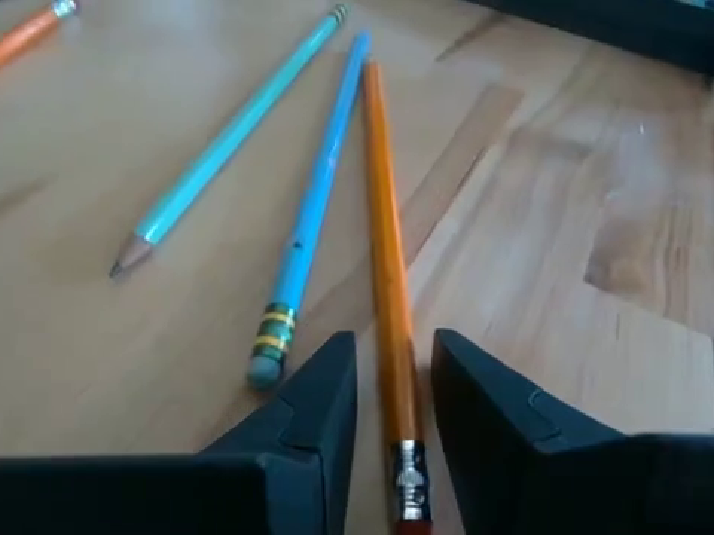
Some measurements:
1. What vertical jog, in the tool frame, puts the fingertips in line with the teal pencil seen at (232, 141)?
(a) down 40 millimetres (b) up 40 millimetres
b
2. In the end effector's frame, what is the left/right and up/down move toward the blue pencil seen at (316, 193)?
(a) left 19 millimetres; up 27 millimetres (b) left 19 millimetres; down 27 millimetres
a
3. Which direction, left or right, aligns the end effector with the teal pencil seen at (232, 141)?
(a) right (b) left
b
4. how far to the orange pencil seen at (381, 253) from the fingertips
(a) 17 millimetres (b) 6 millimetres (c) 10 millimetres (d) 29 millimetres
d
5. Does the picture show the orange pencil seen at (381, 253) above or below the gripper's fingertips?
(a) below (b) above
b
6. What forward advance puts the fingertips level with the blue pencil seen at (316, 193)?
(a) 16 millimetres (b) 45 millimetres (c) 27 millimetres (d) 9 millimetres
b
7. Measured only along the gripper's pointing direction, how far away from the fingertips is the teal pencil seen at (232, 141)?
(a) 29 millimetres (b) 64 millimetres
b
